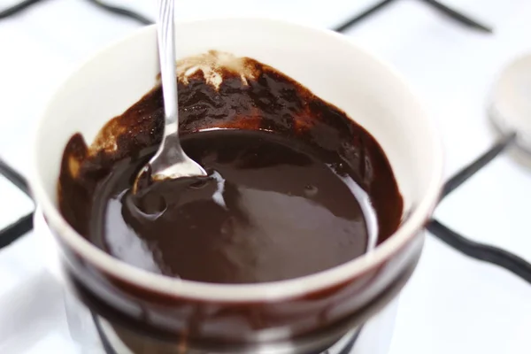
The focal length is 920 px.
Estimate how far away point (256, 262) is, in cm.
37.5
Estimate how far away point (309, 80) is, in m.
0.427
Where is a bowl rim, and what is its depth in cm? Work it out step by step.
Location: (245, 289)
Edge pixels: (54, 233), (436, 197)
Size in pixels = sqrt((436 - 54)**2 + (233 - 197)**2) = 384 px
Real size ~ 13.0 cm
Depth = focal length * real size / size in pixels = 920 * 13.0 / 384 = 31.1 cm
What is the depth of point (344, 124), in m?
0.427
